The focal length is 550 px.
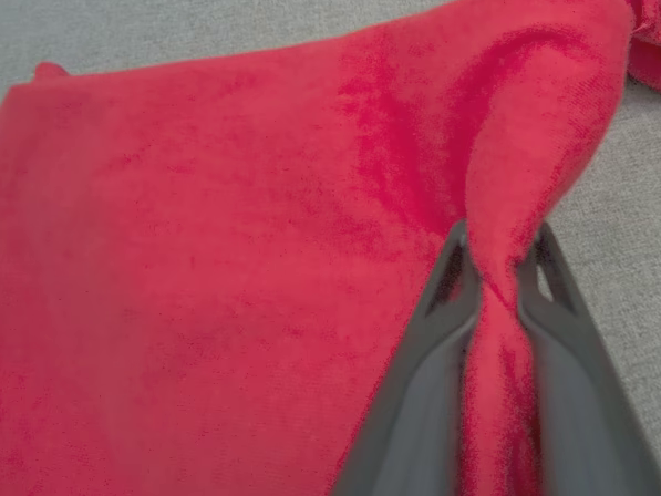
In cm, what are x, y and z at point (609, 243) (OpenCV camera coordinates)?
(8.8, 0.0, 16.2)

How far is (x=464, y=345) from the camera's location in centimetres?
7.4

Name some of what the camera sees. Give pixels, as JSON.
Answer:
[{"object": "garment", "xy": [212, 259]}]

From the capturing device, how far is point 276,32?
24.3cm

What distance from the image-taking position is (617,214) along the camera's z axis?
16.5 cm

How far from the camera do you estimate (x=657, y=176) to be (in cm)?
16.7

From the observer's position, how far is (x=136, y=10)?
274 mm

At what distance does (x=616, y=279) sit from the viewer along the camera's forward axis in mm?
157

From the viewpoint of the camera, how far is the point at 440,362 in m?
0.072

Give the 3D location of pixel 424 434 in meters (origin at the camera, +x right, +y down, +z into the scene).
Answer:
(0.011, 0.022, 0.065)

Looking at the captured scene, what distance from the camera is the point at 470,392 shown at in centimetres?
7.2
